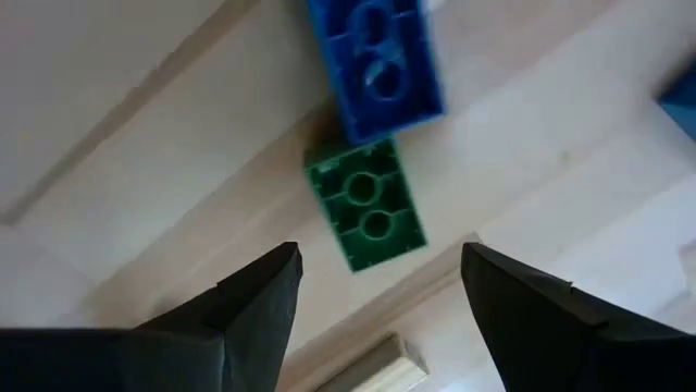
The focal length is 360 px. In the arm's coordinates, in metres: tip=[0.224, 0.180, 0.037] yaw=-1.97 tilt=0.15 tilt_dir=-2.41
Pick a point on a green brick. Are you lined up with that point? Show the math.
Green brick: at (364, 207)
Spot straight below the gripper: (375, 227)
Gap right in the image ≈ -0.004 m
Gap up in the image ≈ 0.008 m
Image right, in the arm's axes = (cos(yaw), sin(yaw)) = (cos(-1.97), sin(-1.97)) = (-0.389, -0.921)
Image up, in the arm's axes = (-sin(yaw), cos(yaw)) = (0.921, -0.389)
Move = gap right × image right + gap up × image up = -0.004 × (-0.389, -0.921) + 0.008 × (0.921, -0.389) = (0.009, 0.001) m
Target = tip + move = (0.224, 0.180) + (0.009, 0.001) = (0.233, 0.181) m
Distance to move = √(0.009² + 0.001²) = 0.009 m
Lined up (within 0.02 m)? 0.009 < 0.02, so yes
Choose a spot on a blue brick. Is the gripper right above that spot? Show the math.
Blue brick: at (374, 65)
Spot straight below the gripper: (375, 227)
Gap right in the image ≈ -0.002 m
Gap up in the image ≈ 0.054 m
Image right, in the arm's axes = (cos(yaw), sin(yaw)) = (cos(-1.97), sin(-1.97)) = (-0.389, -0.921)
Image up, in the arm's axes = (-sin(yaw), cos(yaw)) = (0.921, -0.389)
Move = gap right × image right + gap up × image up = -0.002 × (-0.389, -0.921) + 0.054 × (0.921, -0.389) = (0.051, -0.019) m
Target = tip + move = (0.224, 0.180) + (0.051, -0.019) = (0.275, 0.161) m
Distance to move = √(0.051² + (-0.019)²) = 0.054 m
Lined up (within 0.02 m)? 0.054 ≥ 0.02, so no
